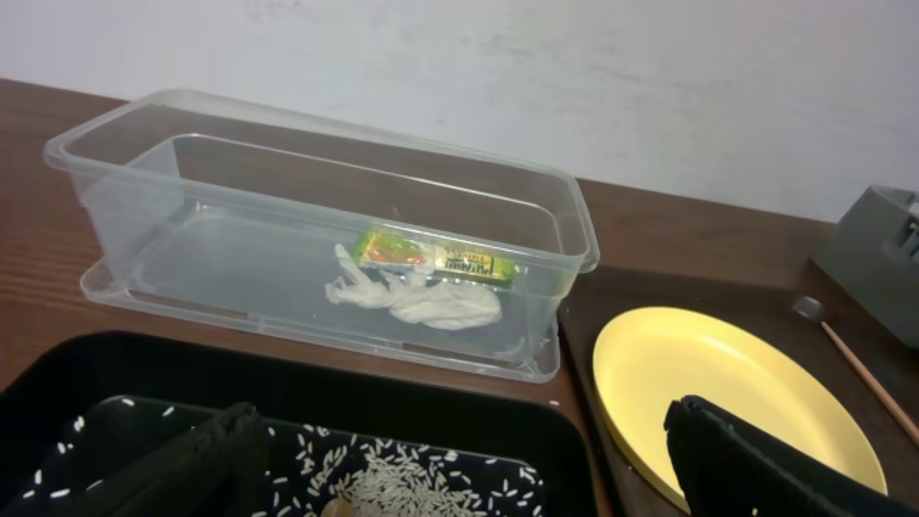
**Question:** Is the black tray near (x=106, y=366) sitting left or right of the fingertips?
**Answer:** That's left.

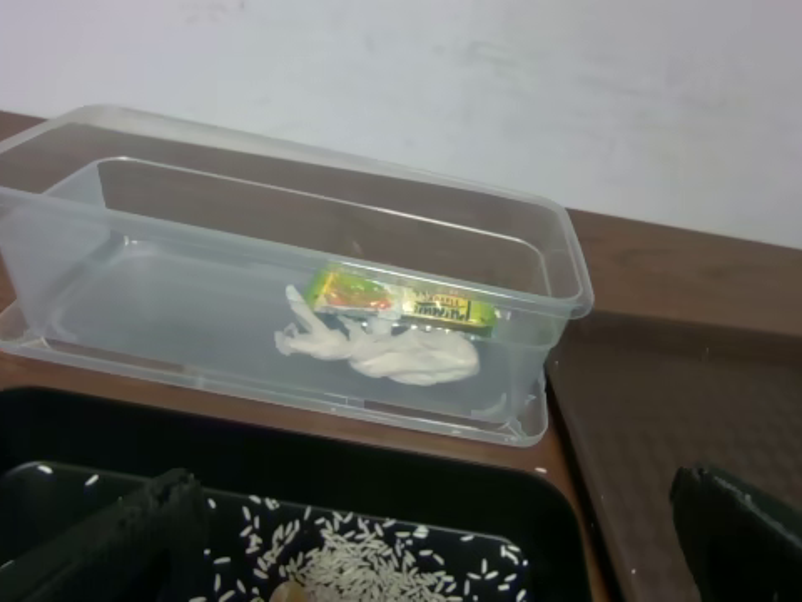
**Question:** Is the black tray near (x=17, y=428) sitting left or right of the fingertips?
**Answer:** That's left.

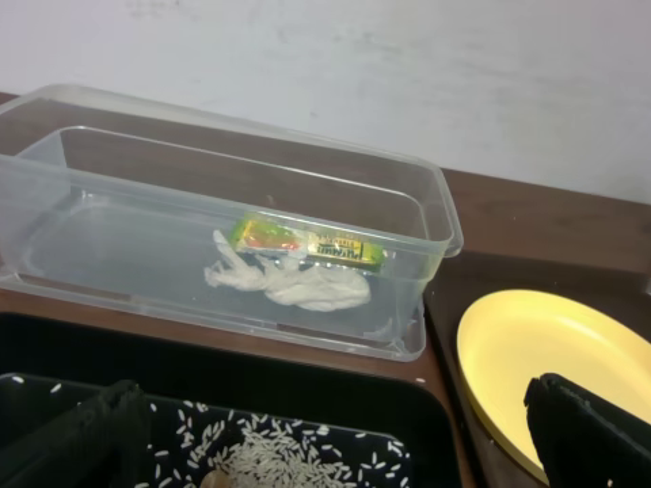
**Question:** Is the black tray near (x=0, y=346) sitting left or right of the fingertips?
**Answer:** That's left.

